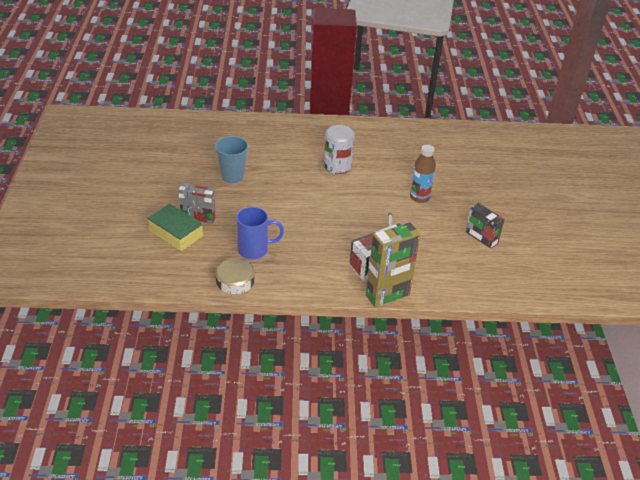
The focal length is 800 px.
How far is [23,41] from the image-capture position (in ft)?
13.050

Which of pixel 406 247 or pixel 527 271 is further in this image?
pixel 527 271

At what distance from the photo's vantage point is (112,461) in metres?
2.256

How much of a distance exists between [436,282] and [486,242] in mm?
184

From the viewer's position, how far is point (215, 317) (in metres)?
2.678

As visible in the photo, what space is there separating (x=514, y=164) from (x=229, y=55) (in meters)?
2.185

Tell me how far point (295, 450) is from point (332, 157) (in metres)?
0.868

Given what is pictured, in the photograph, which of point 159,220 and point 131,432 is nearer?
point 159,220

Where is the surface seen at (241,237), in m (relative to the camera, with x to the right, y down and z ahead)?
(-0.176, -0.006, 1.794)

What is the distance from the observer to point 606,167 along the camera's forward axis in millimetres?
2159

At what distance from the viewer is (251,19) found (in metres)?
4.266

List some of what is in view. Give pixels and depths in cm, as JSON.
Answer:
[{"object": "bottle", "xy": [423, 175], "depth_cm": 195.1}]

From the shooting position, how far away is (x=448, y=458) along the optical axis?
2.316 metres

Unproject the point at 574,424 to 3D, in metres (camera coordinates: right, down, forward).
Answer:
(0.771, 0.559, 2.426)

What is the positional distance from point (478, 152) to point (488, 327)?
2.488ft

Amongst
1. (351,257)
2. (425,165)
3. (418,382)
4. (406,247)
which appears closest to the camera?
(406,247)

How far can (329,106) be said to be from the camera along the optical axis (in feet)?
10.788

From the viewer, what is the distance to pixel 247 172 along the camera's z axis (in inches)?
81.40
